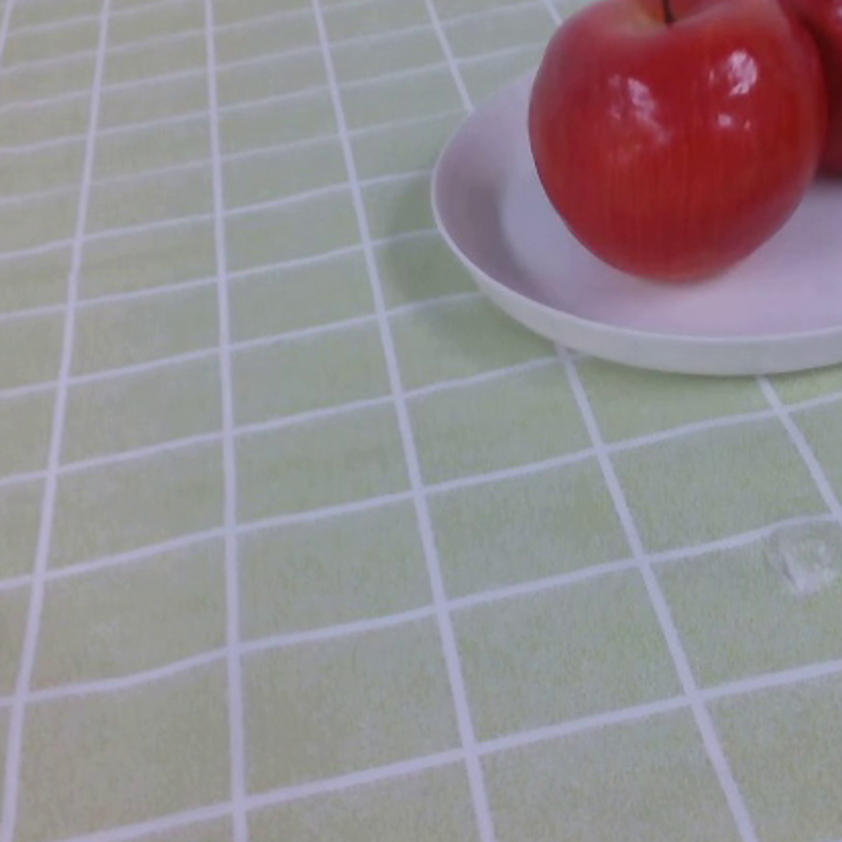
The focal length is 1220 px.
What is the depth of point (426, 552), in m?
0.297
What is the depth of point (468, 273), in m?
0.381
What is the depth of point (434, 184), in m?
0.388
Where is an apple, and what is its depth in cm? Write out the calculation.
Location: (676, 98)
Endpoints: (554, 205), (806, 37)
Apparent span = √((806 - 554)² + (205 - 37)²) = 303 px
Real span ≈ 7.8 cm
Depth = focal length × real span / apparent span = 1220 × 7.8 / 303 = 31.4 cm
